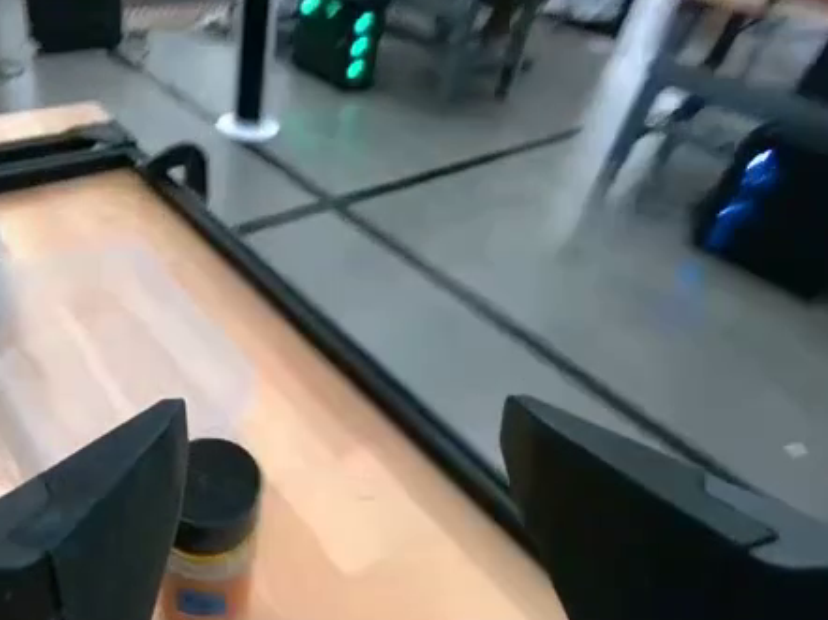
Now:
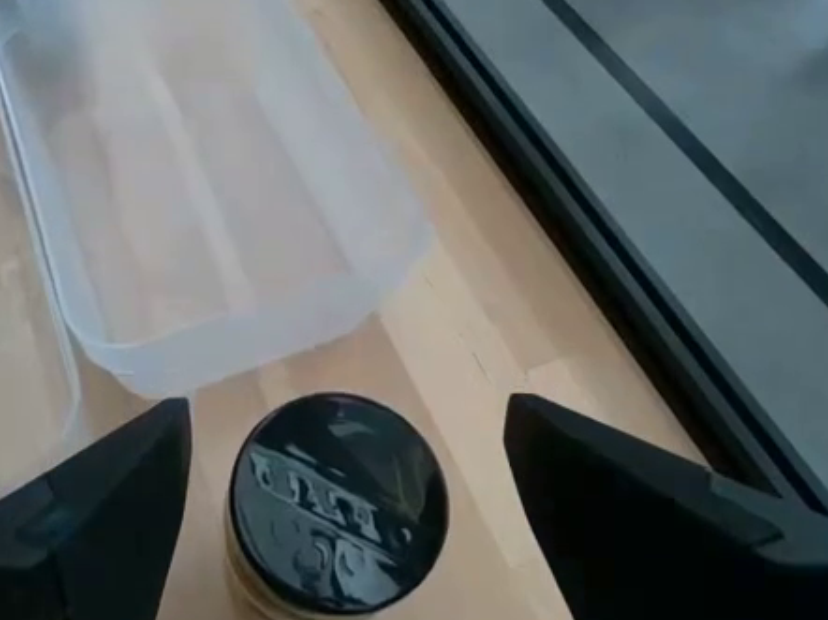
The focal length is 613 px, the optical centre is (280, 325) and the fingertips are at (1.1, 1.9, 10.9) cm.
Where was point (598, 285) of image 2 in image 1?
[379, 403]
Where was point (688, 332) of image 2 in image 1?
[439, 424]
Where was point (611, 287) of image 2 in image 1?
[387, 403]
